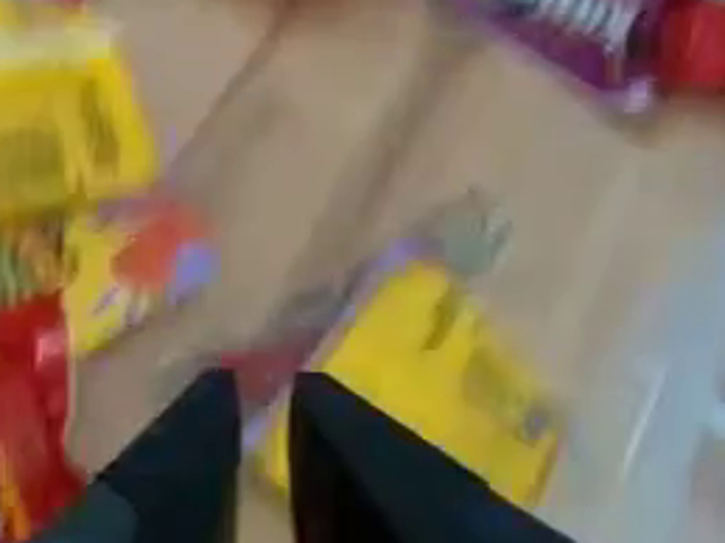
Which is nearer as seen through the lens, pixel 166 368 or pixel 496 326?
pixel 166 368

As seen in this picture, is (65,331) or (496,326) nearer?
(65,331)

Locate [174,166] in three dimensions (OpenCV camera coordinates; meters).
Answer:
(-0.053, -0.029, 0.248)

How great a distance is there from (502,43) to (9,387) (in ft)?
0.69

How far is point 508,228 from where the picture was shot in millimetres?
294

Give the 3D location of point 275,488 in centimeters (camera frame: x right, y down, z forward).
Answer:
(-0.7, 1.8, 7.5)

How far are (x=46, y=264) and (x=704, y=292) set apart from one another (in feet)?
0.71

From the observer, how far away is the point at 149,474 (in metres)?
0.08

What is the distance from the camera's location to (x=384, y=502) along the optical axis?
0.242 feet

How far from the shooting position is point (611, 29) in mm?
339

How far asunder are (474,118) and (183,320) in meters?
0.12

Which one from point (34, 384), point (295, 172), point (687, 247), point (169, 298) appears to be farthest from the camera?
point (687, 247)

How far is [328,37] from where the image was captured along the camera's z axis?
290mm

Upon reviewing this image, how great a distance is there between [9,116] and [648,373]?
0.20 metres

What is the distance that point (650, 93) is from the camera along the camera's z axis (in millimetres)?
347

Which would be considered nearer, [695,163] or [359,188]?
[359,188]

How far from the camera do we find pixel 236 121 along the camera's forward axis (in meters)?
0.26

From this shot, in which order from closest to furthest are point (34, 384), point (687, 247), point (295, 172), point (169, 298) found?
1. point (34, 384)
2. point (169, 298)
3. point (295, 172)
4. point (687, 247)

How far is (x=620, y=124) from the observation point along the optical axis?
13.14 inches

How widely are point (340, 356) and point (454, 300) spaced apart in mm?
41

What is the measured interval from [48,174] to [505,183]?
0.492 feet

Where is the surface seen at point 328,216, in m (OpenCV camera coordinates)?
(-0.011, -0.016, 0.266)

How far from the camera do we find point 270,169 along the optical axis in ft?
0.86
